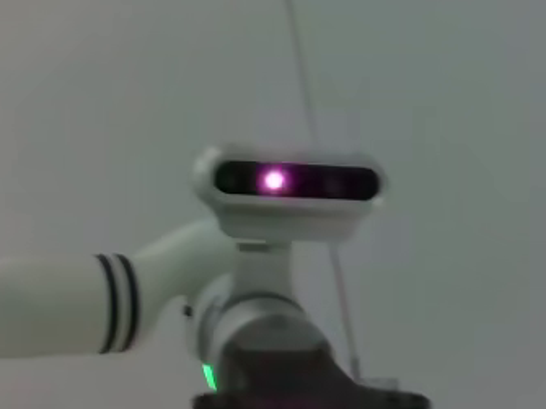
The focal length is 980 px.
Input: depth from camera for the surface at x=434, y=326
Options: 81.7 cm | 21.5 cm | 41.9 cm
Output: 81.7 cm
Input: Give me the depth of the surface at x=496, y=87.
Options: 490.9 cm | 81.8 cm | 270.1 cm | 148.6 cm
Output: 81.8 cm
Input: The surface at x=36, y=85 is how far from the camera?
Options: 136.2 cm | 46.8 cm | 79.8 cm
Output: 79.8 cm
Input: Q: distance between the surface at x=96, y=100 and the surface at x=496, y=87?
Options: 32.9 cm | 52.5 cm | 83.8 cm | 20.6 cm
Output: 32.9 cm
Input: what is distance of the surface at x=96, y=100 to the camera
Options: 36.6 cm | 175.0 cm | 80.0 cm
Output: 80.0 cm
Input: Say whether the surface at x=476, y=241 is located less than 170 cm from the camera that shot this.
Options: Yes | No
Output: Yes
